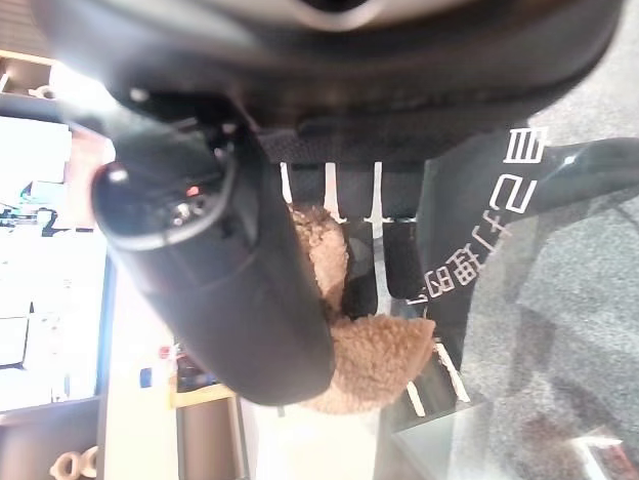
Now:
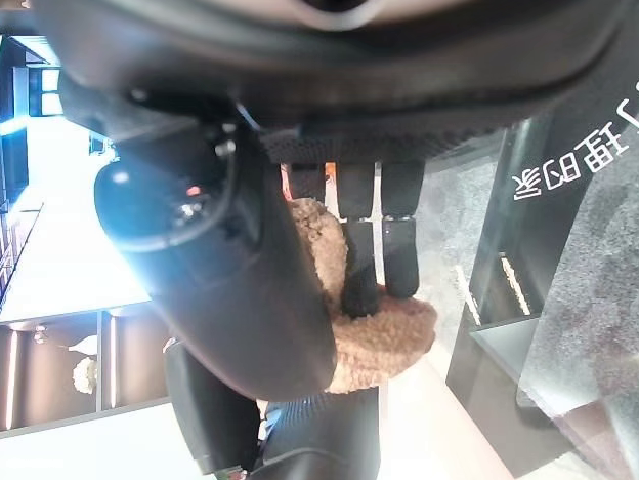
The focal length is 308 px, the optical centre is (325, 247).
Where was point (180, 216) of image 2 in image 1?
moved
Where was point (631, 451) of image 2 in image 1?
out of view
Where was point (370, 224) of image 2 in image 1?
moved
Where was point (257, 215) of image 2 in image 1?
on the gripper
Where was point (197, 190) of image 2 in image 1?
moved
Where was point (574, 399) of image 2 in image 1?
out of view
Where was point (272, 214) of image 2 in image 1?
on the gripper
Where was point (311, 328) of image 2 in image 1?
on the gripper
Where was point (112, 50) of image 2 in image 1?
on the gripper
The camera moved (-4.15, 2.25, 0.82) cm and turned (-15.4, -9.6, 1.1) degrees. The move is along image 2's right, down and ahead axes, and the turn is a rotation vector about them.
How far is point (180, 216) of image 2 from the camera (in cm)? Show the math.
Match in image 1: it moved, so can't triangulate
Estimated depth: about 5.5 cm
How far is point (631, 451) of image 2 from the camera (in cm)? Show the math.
Match in image 1: out of view, so can't triangulate
Estimated depth: about 22.4 cm
